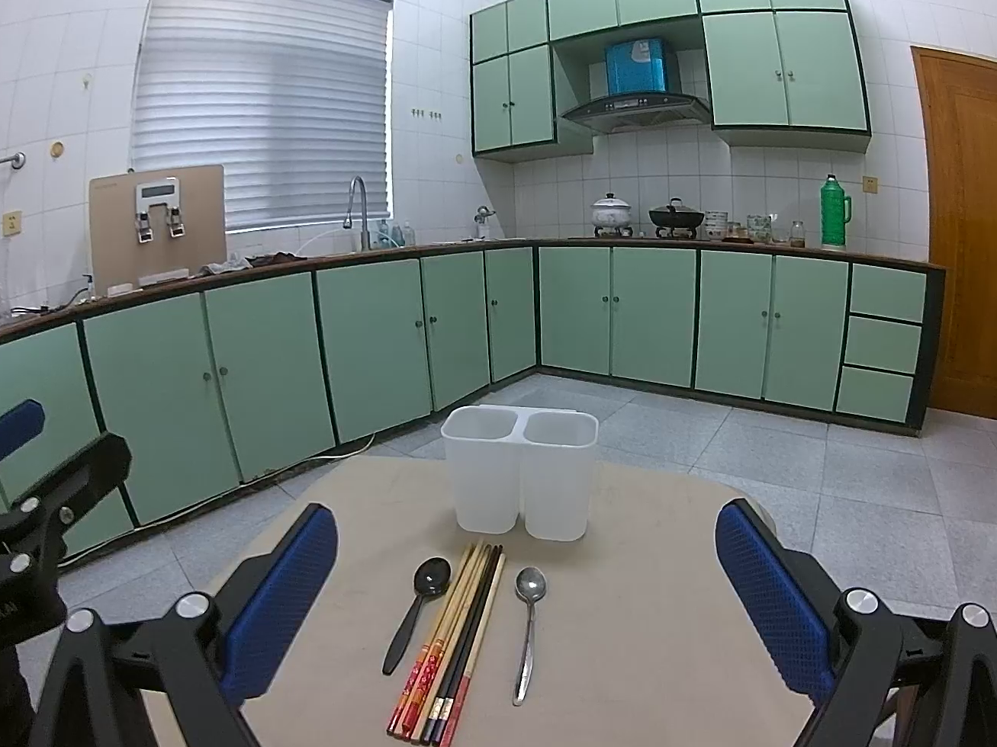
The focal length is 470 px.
more distant: the white two-compartment holder at column 512, row 458 or the green flask at column 834, row 203: green flask
width of the white two-compartment holder at column 512, row 458 (inches): 5.6
the metal spoon at column 529, row 585 depth (inches): 15.6
lens-to-black spoon at column 432, row 578 distance (inches): 15.7
